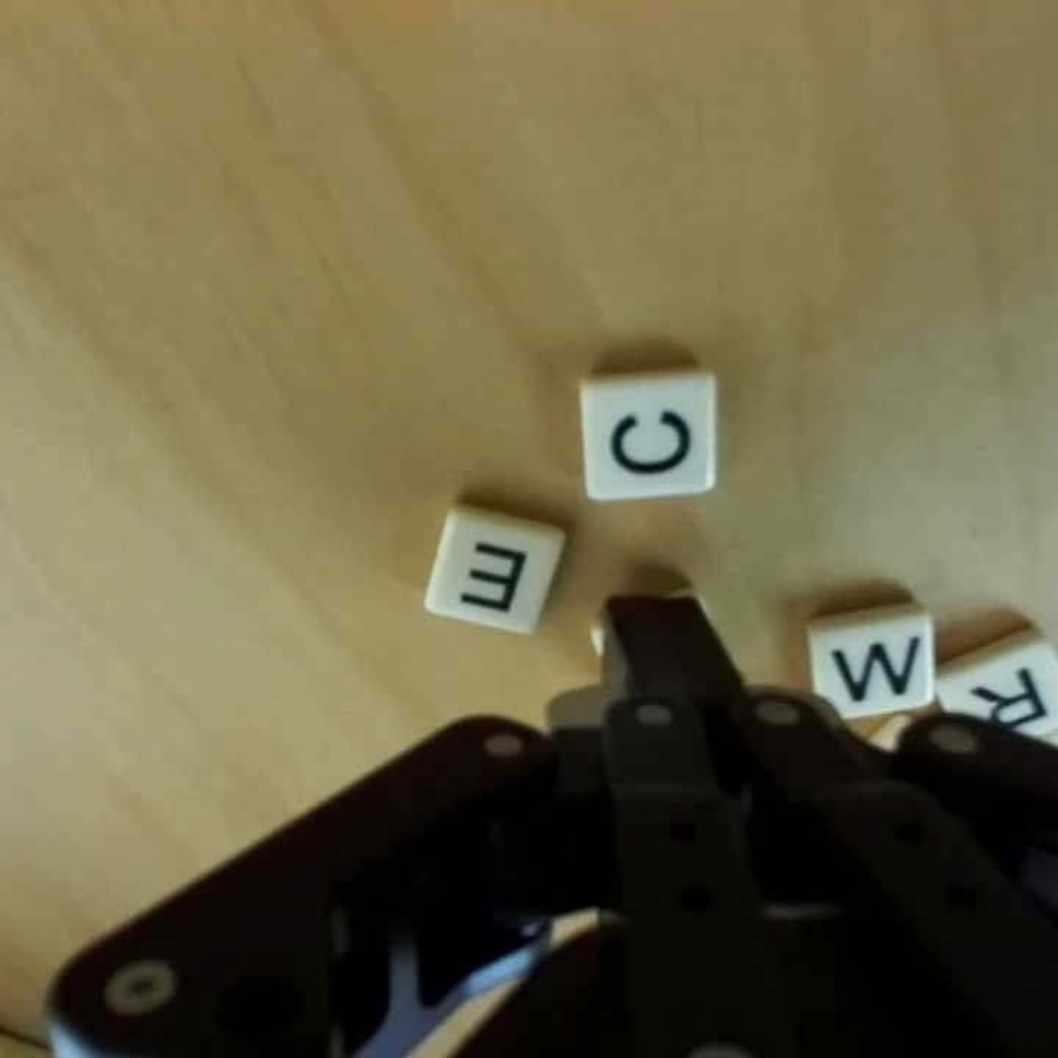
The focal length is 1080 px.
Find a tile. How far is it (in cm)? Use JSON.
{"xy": [651, 413], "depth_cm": 15.3}
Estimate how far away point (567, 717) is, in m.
0.153
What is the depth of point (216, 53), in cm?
13.7
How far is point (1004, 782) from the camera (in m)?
0.113
